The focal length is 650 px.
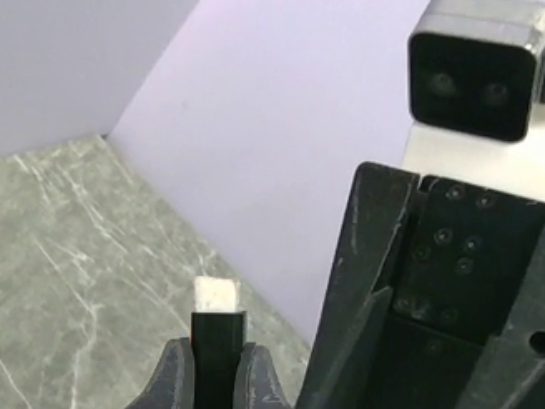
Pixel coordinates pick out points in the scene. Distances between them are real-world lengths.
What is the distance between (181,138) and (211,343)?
748 mm

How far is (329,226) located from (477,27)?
62.6 centimetres

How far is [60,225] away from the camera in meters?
0.682

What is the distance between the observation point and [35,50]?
2.017ft

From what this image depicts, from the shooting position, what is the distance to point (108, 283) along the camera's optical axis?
665 mm

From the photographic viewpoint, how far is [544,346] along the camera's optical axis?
18.6cm

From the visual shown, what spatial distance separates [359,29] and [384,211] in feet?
1.922

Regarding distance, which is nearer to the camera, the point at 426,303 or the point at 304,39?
the point at 426,303

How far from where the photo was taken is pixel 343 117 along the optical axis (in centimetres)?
79.3

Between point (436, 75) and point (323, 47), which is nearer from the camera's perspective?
point (436, 75)

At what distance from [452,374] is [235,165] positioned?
65.1cm

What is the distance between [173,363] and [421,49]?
0.143 meters

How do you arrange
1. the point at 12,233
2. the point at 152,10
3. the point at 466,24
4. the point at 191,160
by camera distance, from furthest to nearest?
the point at 191,160
the point at 152,10
the point at 12,233
the point at 466,24

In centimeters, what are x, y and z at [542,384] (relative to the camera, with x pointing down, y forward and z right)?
(5.5, 19.6, 8.3)

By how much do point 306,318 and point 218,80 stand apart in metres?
0.328

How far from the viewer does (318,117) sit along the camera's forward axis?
31.62 inches

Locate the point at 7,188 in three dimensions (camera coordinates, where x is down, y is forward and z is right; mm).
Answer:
(-16, 668, -274)

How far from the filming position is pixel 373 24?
29.88 inches

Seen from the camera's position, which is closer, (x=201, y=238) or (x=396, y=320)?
(x=396, y=320)

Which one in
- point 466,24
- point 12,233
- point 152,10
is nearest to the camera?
point 466,24

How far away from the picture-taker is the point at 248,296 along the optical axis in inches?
32.62

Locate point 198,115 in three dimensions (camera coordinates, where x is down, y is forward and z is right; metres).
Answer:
(-0.113, 0.854, -0.096)

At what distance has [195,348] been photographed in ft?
0.448
